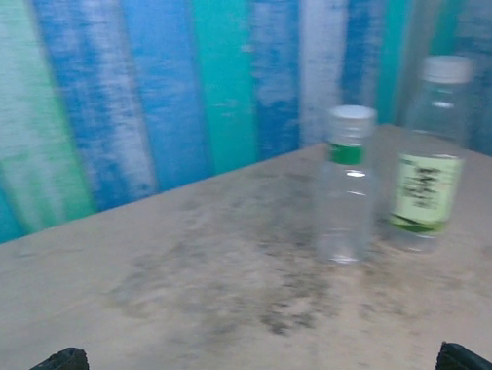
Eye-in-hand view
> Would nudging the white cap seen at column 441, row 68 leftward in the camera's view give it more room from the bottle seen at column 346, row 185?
No
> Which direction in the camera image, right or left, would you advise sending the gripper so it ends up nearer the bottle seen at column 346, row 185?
Right
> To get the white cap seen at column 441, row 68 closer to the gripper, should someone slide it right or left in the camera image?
Left
